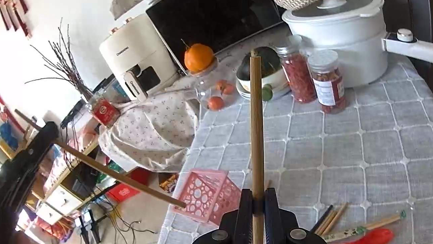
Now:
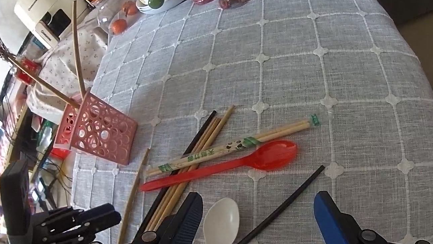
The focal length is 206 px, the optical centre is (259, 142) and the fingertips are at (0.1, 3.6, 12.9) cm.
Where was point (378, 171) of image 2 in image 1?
out of view
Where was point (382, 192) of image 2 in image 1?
out of view
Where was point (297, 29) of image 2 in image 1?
[388, 141]
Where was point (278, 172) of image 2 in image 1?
out of view
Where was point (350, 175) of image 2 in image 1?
out of view
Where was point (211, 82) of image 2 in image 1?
[326, 181]
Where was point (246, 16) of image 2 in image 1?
[346, 124]
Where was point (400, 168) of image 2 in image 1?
out of view
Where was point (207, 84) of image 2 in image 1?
[322, 182]
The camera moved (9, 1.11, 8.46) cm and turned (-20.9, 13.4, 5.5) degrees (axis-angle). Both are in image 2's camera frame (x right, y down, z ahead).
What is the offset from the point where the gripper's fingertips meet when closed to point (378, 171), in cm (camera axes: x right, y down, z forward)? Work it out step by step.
Match in image 1: out of view, so can't triangulate
Depth by eye ≈ 16.3 cm
Right of the camera ≈ 10.7 cm
Down from the camera ≈ 2.6 cm
Offset = (right, down, depth) - fingertips = (10.7, 2.6, 16.3) - (0.1, 3.6, 12.9) = (10.6, -1.0, 3.4) cm
Between the fingers? no
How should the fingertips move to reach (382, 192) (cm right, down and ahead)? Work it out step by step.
Match in image 1: out of view, so can't triangulate
Depth by eye ≈ 15.6 cm
Right of the camera ≈ 10.9 cm
Down from the camera ≈ 4.5 cm
Offset = (right, down, depth) - fingertips = (10.9, 4.5, 15.6) - (0.1, 3.6, 12.9) = (10.8, 0.9, 2.7) cm
Between the fingers? no
